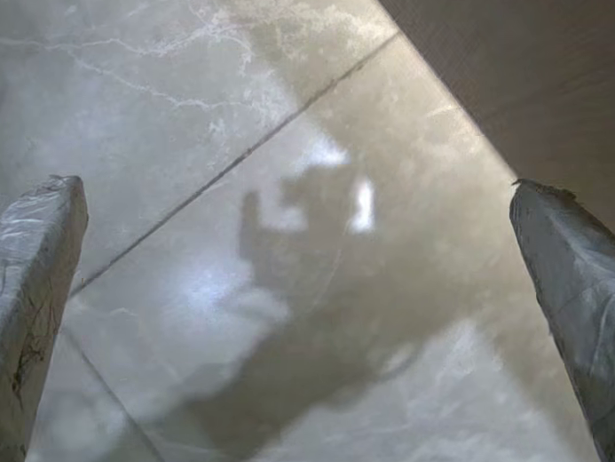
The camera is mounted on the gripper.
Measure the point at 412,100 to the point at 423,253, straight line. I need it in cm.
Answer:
approx 12.9 centimetres
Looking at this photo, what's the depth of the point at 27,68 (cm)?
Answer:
Depth: 52.9 centimetres.
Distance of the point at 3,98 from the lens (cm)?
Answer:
Looks like 53.5 centimetres.
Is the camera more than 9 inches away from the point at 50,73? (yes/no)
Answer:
Yes.
